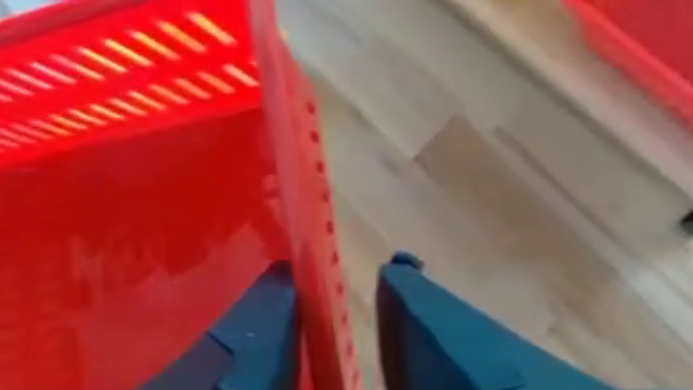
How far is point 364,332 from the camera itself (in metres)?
0.348

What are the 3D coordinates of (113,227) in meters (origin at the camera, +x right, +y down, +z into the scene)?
(-0.074, 0.010, 0.175)

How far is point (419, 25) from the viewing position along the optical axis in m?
0.361

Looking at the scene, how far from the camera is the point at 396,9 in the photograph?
14.36 inches

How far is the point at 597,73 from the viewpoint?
1.105 ft

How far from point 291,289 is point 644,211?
288 millimetres

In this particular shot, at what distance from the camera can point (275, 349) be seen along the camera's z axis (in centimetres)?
6.9

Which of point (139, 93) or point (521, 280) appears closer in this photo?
point (139, 93)

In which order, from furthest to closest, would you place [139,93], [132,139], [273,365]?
[132,139], [139,93], [273,365]

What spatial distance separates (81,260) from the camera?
176 millimetres

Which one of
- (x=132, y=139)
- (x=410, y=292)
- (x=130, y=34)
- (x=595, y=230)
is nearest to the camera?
(x=410, y=292)

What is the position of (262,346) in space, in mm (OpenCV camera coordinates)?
(-10, 18, 70)

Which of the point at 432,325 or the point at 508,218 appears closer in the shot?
the point at 432,325

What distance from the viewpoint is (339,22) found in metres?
0.372

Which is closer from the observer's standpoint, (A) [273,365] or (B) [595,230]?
(A) [273,365]

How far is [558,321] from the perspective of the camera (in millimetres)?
328

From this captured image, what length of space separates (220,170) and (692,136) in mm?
271

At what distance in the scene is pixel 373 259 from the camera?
1.154ft

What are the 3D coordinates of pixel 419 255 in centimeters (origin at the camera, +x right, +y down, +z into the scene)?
(4.2, 3.5, 34.7)

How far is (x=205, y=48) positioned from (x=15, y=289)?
0.112 meters

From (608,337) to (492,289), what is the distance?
6.3 centimetres

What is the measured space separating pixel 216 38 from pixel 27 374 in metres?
0.129

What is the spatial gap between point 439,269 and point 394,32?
148 millimetres
